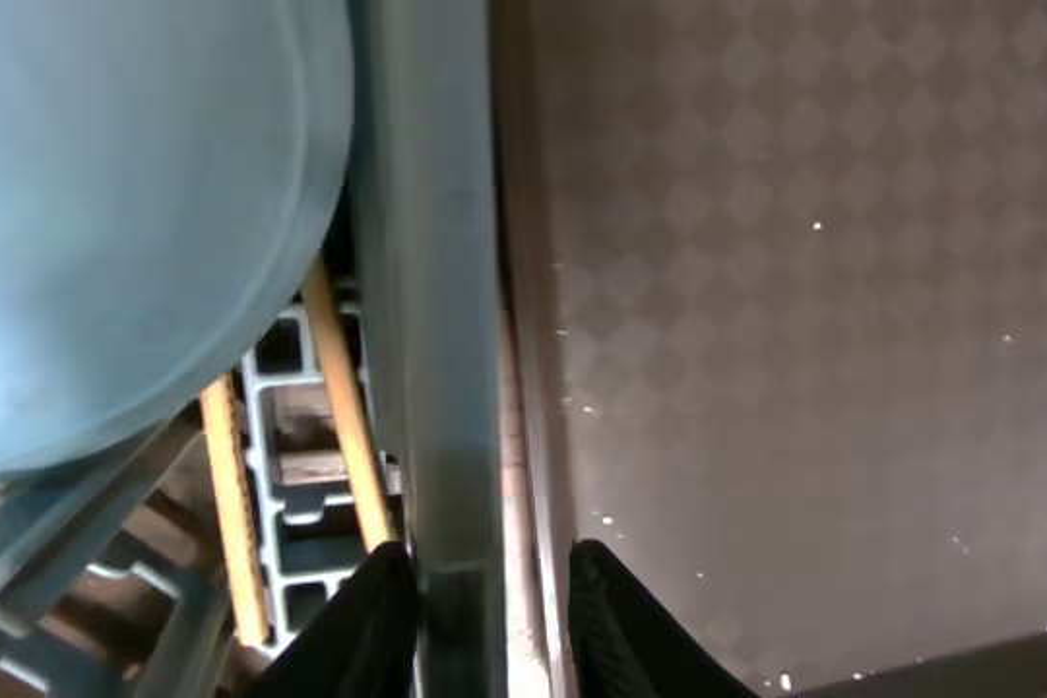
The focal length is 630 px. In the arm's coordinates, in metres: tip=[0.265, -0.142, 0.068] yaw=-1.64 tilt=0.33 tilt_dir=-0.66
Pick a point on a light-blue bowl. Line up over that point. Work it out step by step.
Light-blue bowl: at (74, 216)
Where the gripper would land: (477, 573)
Offset right in the picture ~ -0.047 m
Offset up in the picture ~ 0.052 m
Picture right, in the arm's axes = (cos(yaw), sin(yaw)) = (cos(-1.64), sin(-1.64)) = (-0.069, -0.998)
Picture up, in the arm's axes = (-sin(yaw), cos(yaw)) = (0.998, -0.069)
Move = offset right * picture right + offset up * picture up = -0.047 * (-0.069, -0.998) + 0.052 * (0.998, -0.069) = (0.055, 0.043) m
Goal = tip + move = (0.265, -0.142) + (0.055, 0.043) = (0.320, -0.099) m
Distance to move = sqrt(0.055**2 + 0.043**2) = 0.070 m
Lined up before moving (within 0.02 m)? 0.070 >= 0.02, so no
